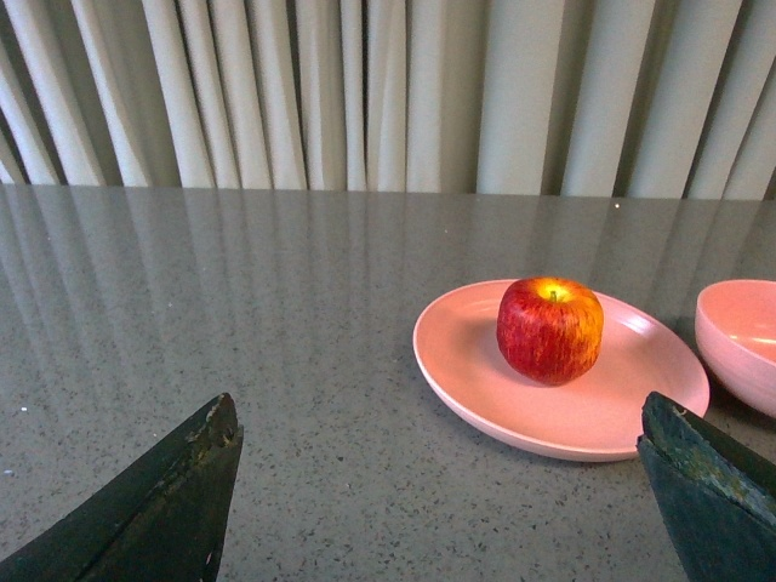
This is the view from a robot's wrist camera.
the apple @ (551, 315) physical width (centimeters) = 6.6
